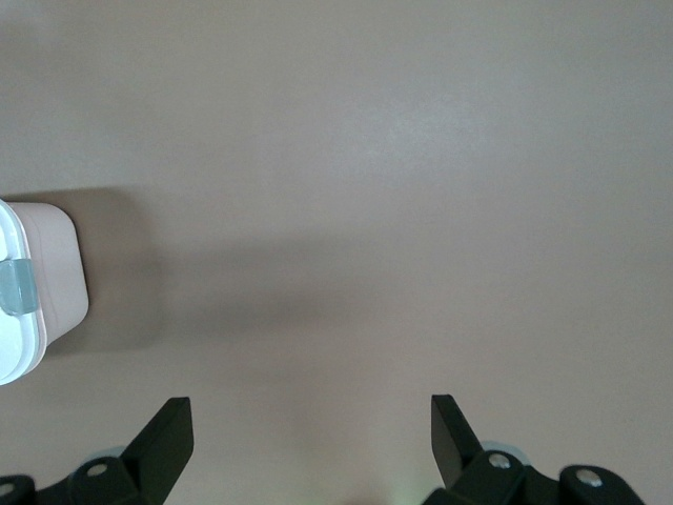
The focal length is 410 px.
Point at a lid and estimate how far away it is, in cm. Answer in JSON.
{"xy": [19, 334], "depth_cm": 48.9}
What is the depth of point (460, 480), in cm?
10.2
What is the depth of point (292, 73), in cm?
57.1
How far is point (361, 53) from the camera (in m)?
0.563
